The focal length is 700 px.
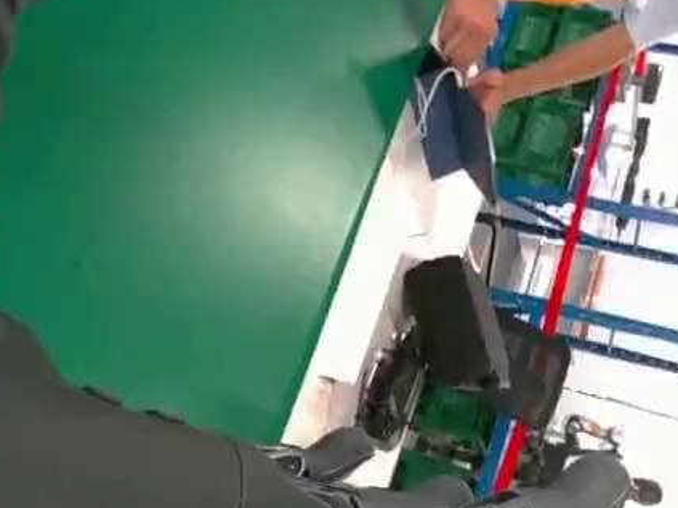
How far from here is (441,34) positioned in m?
1.029

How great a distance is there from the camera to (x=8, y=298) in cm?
47.1

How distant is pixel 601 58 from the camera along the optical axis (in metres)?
1.237

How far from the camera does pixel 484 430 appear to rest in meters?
2.404
